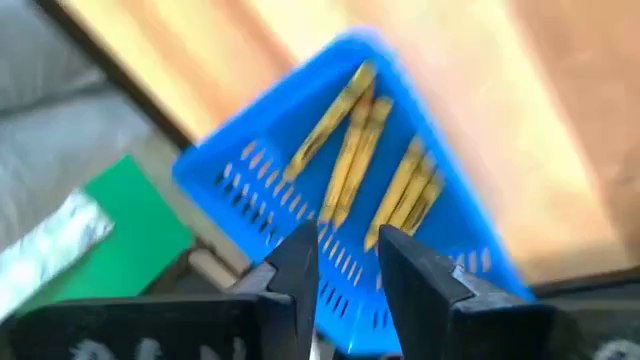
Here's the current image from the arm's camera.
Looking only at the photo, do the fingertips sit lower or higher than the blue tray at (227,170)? Lower
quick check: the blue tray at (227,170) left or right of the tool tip Left
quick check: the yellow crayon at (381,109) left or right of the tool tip Right
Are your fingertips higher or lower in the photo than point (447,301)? Higher
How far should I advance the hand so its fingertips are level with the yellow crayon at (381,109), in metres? Approx. 0.063 m
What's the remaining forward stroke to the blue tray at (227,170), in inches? Approx. 2.8 in
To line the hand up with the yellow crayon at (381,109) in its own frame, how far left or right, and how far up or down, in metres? 0.016 m right / 0.033 m up
